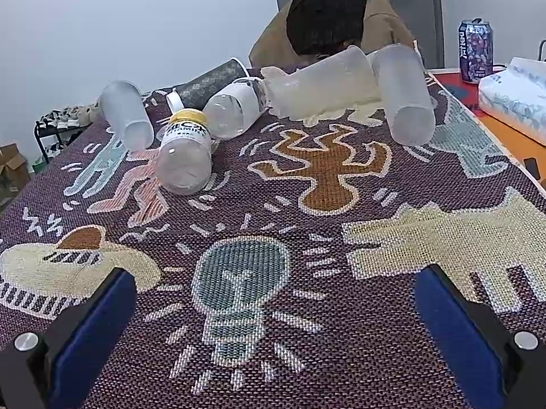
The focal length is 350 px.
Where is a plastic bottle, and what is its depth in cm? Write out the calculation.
Pixel: (182, 163)
Opposite edges: (159, 151), (210, 151)
Span in the image = 210 - 159 = 51 px
Physical span ~ 5.8 cm
Distance from the camera = focal length * physical span / span in the image = 350 * 5.8 / 51 = 39.8 cm
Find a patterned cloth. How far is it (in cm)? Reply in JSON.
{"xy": [275, 375], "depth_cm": 19.0}
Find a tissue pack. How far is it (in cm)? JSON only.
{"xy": [524, 95], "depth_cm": 36.5}
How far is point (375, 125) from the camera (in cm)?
46.1
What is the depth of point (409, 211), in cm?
29.6
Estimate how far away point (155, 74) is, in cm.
195.8
